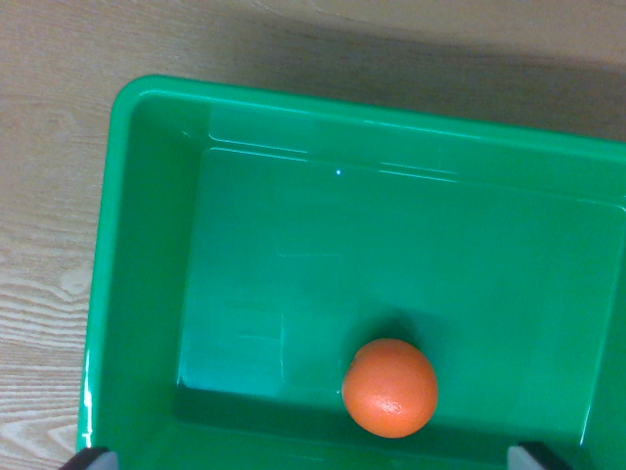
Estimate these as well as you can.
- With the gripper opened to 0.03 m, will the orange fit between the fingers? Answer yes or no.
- No.
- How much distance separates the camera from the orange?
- 0.423 m or so.
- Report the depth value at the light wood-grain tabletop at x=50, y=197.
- Close to 0.468 m.
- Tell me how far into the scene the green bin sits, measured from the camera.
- 0.392 m.
